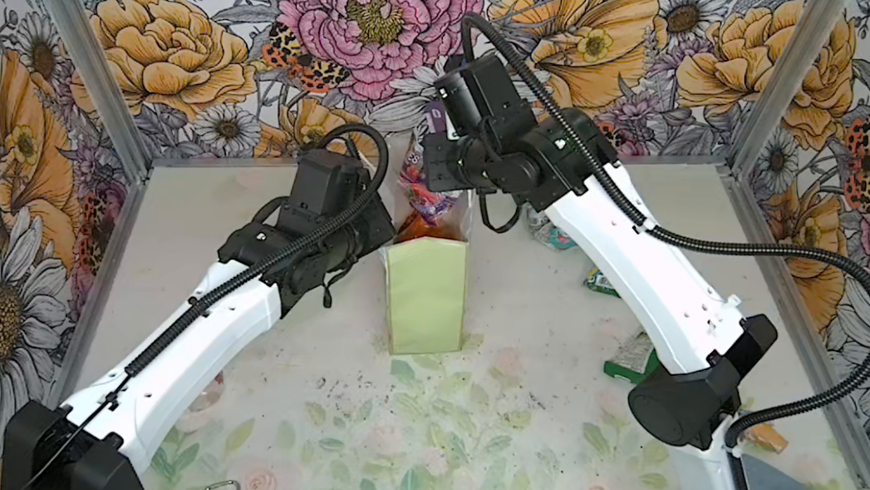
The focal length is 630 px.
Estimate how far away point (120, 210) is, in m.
1.222
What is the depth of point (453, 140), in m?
0.689
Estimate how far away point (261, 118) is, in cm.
120.2
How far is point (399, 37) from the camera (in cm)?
106.5
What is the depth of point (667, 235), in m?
0.511
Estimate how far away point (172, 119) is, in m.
1.205
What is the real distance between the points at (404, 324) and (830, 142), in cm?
75.0
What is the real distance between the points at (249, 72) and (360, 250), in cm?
55.6
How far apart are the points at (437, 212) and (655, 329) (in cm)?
33.3
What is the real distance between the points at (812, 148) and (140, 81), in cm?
117.5
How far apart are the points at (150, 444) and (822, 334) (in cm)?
104.7
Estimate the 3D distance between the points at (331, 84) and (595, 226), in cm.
73.0
